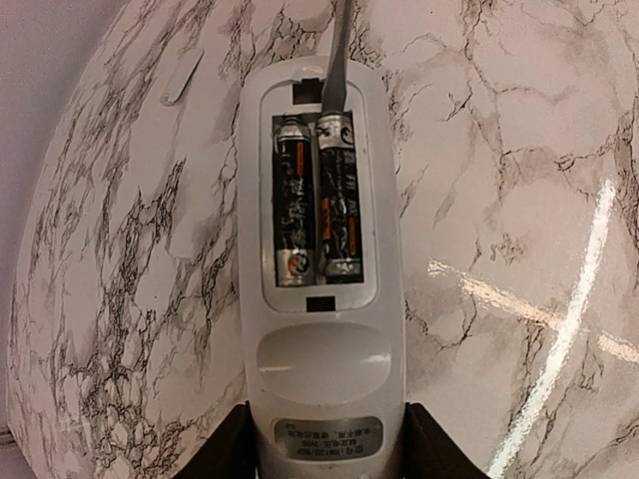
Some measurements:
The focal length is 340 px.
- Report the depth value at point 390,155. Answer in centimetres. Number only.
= 8.9
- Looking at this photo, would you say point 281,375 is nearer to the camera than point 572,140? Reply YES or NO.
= YES
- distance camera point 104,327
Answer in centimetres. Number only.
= 26.0
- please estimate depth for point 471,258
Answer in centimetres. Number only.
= 16.6
